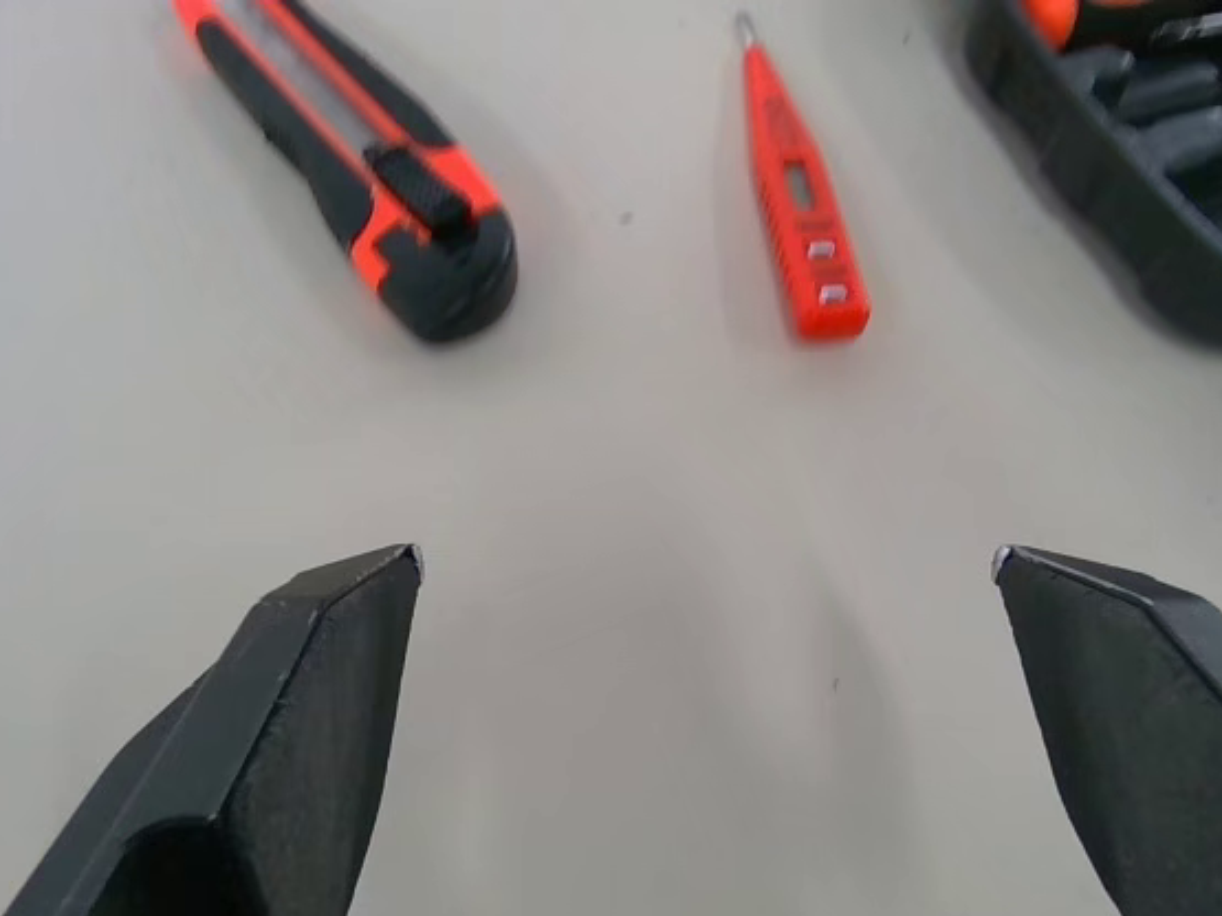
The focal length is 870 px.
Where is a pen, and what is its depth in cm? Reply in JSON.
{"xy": [798, 210], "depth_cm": 20.9}
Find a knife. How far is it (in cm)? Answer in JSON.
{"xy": [359, 166], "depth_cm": 20.0}
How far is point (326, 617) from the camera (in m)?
0.074
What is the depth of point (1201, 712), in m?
0.067
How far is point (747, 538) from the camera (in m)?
0.186
